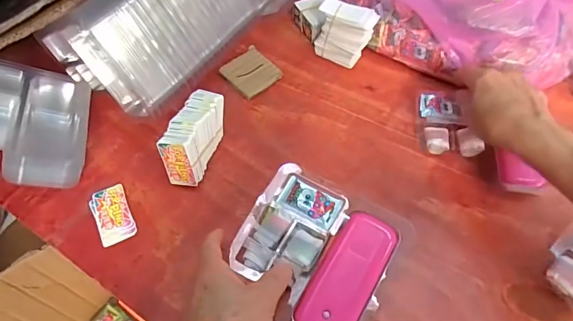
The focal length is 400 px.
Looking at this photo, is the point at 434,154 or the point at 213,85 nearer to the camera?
the point at 434,154

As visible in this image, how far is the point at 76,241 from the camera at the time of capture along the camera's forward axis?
14.82 inches

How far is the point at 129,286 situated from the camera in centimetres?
34.9

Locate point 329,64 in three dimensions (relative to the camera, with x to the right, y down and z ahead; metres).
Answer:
(0.054, -0.122, 0.504)

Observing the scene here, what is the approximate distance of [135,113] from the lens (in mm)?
449

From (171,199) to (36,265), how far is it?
258mm

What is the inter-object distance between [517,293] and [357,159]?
0.188 meters

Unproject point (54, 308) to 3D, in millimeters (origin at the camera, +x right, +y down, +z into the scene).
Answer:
(-339, 217, 578)

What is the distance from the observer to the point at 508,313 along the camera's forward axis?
33.4cm

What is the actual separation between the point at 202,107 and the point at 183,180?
7.6 centimetres

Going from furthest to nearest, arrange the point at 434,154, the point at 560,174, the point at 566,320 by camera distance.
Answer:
the point at 434,154, the point at 566,320, the point at 560,174

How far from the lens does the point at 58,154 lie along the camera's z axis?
41.6cm

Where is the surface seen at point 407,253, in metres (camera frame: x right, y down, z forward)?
(0.109, 0.084, 0.357)

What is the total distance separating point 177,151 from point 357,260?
0.192m

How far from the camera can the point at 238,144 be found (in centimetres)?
43.6

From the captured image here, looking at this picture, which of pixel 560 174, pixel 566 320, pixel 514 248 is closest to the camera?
pixel 560 174

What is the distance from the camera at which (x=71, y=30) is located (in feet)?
1.319

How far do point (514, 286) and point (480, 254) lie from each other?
0.036 m

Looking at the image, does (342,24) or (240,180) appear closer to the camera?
(240,180)

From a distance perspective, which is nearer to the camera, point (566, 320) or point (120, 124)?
point (566, 320)

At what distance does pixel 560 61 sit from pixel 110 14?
0.487 m

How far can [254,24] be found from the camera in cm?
54.3

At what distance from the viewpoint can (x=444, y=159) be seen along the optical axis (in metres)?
0.417
